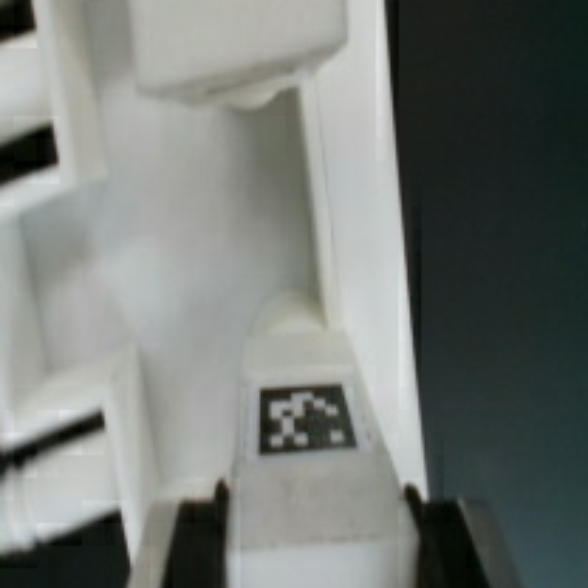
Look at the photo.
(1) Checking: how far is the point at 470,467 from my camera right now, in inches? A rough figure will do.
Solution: 7 in.
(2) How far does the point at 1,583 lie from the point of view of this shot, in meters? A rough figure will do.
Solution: 0.16 m.
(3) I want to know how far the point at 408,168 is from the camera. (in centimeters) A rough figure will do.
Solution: 15 cm.
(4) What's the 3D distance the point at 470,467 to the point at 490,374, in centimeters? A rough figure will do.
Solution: 2 cm.
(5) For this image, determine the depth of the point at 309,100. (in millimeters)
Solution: 123 mm.
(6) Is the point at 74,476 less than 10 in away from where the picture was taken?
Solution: Yes.
